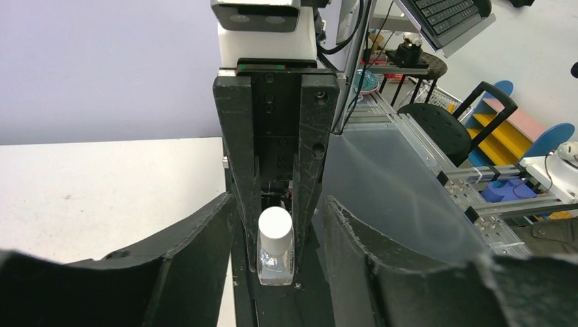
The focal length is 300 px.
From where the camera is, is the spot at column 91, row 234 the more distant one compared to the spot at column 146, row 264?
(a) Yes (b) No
(a)
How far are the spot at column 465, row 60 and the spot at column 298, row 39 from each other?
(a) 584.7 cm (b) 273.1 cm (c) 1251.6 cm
(b)
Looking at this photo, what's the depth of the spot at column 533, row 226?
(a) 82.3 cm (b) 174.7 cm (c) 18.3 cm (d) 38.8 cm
(a)
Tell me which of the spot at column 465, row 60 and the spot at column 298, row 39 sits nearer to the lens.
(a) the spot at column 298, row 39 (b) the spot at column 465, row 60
(a)
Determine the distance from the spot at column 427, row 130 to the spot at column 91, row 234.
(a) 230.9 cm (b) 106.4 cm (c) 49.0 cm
(b)
